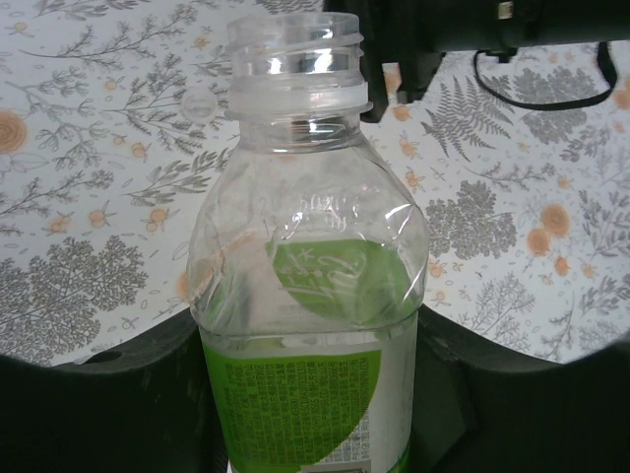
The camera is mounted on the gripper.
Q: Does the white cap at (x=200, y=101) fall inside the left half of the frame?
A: yes
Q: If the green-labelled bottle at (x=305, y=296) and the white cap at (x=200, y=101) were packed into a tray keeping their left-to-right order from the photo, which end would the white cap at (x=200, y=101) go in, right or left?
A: left
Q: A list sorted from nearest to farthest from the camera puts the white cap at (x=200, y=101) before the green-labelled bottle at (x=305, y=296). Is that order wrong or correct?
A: wrong
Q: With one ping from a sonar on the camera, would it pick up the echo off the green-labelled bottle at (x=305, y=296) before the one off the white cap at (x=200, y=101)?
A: yes
